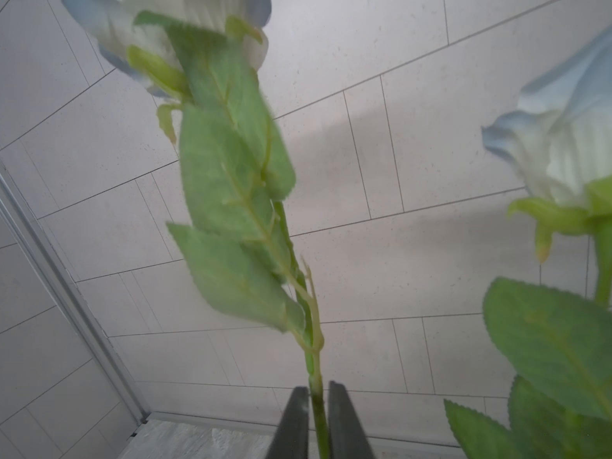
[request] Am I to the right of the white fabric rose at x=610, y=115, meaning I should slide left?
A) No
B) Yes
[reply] A
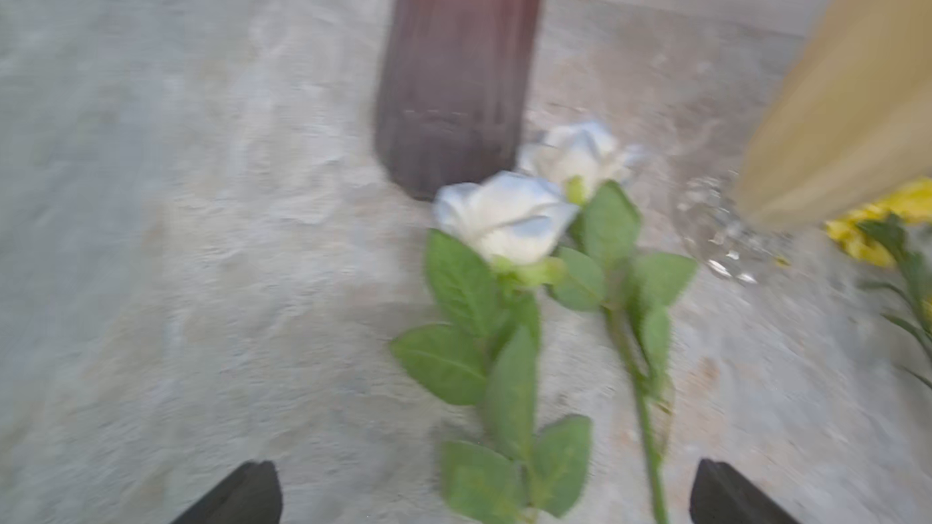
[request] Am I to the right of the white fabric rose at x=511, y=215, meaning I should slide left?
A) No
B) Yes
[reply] A
